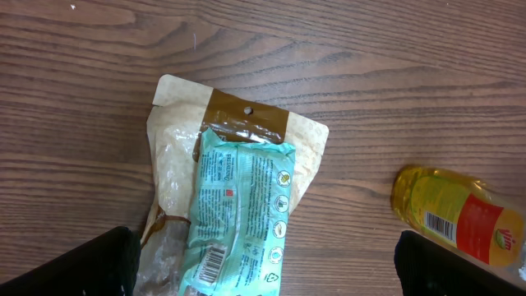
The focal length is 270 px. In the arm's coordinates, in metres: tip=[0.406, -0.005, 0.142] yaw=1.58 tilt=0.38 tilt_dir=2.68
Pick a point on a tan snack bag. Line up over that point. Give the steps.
Tan snack bag: pixel (194, 107)
Spot straight below the gripper: (237, 176)
Offset right in the picture ~ -0.032 m
Offset up in the picture ~ 0.051 m
Picture right, in the arm's axes = (cos(yaw), sin(yaw)) = (cos(1.58), sin(1.58)) = (-0.009, 1.000)
Picture up, in the arm's axes = (-sin(yaw), cos(yaw)) = (-1.000, -0.009)
Move = offset right * picture right + offset up * picture up = -0.032 * (-0.009, 1.000) + 0.051 * (-1.000, -0.009) = (-0.051, -0.032) m
Target = tip + move = (0.406, -0.005) + (-0.051, -0.032) = (0.355, -0.037) m
Distance to move = sqrt((-0.051)**2 + (-0.032)**2) = 0.060 m
Already lined up (within 0.02 m)? 0.060 >= 0.02, so no
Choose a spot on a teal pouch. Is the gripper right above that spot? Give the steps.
Teal pouch: pixel (233, 263)
Spot straight below the gripper: (237, 176)
Offset right in the picture ~ -0.004 m
Offset up in the picture ~ -0.063 m
Picture right, in the arm's axes = (cos(yaw), sin(yaw)) = (cos(1.58), sin(1.58)) = (-0.009, 1.000)
Picture up, in the arm's axes = (-sin(yaw), cos(yaw)) = (-1.000, -0.009)
Move = offset right * picture right + offset up * picture up = -0.004 * (-0.009, 1.000) + (-0.063) * (-1.000, -0.009) = (0.063, -0.003) m
Target = tip + move = (0.406, -0.005) + (0.063, -0.003) = (0.469, -0.008) m
Distance to move = sqrt(0.063**2 + (-0.003)**2) = 0.063 m
Lined up (within 0.02 m)? 0.063 >= 0.02, so no
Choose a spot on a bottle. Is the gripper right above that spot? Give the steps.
Bottle: pixel (445, 202)
Spot straight below the gripper: (237, 176)
Offset right in the picture ~ 0.168 m
Offset up in the picture ~ -0.024 m
Picture right, in the arm's axes = (cos(yaw), sin(yaw)) = (cos(1.58), sin(1.58)) = (-0.009, 1.000)
Picture up, in the arm's axes = (-sin(yaw), cos(yaw)) = (-1.000, -0.009)
Move = offset right * picture right + offset up * picture up = 0.168 * (-0.009, 1.000) + (-0.024) * (-1.000, -0.009) = (0.022, 0.168) m
Target = tip + move = (0.406, -0.005) + (0.022, 0.168) = (0.428, 0.163) m
Distance to move = sqrt(0.022**2 + 0.168**2) = 0.169 m
Lined up (within 0.02 m)? 0.169 >= 0.02, so no
